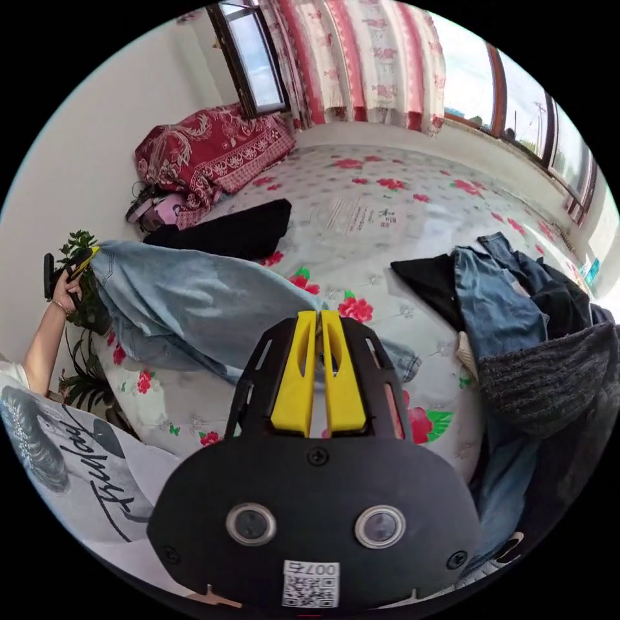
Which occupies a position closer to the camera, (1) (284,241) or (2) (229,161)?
(1) (284,241)

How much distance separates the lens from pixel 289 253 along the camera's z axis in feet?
2.184

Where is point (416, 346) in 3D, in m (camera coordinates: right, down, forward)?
(0.273, 0.078, 0.429)

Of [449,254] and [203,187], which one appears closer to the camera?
[449,254]

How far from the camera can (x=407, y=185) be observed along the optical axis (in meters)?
0.823

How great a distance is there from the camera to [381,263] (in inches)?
22.63

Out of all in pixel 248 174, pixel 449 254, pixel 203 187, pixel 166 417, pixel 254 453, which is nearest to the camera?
pixel 254 453

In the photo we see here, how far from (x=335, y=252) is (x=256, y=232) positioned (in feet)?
1.037

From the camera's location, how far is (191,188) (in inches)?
32.58

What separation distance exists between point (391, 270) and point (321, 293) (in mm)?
242

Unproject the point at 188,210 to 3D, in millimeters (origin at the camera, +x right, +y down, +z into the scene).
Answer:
(-857, -733, 951)

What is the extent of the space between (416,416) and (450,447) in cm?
13.0

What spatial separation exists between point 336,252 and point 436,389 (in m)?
0.533

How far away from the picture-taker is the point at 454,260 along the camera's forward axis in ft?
1.608

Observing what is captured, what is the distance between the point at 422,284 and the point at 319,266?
13.34 inches

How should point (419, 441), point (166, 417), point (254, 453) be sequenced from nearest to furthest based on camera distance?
point (254, 453) → point (419, 441) → point (166, 417)

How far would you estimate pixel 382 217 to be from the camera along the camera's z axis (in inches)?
27.37

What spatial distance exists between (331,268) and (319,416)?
448 mm

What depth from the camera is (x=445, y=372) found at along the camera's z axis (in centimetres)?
38.1

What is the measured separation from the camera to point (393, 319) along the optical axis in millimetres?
476

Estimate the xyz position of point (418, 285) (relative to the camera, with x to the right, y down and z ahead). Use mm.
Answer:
(322, -94, 490)

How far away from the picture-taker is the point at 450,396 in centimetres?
34.9

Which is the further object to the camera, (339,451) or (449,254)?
(449,254)
